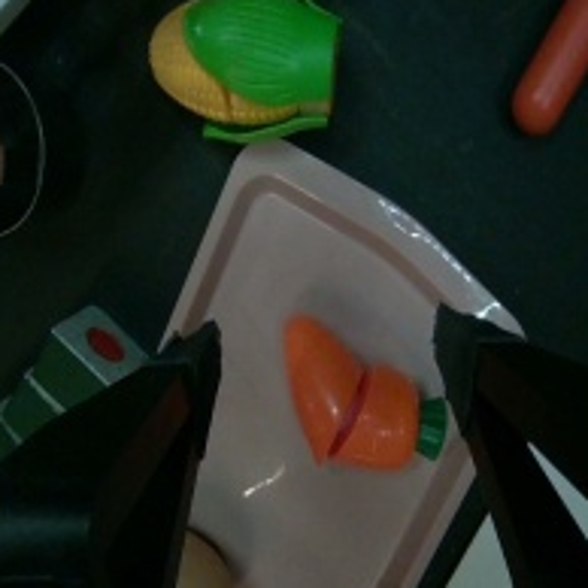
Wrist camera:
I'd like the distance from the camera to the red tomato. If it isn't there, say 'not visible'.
not visible
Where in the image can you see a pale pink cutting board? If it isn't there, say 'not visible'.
374,289
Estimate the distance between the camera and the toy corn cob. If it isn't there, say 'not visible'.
Approximately 193 millimetres
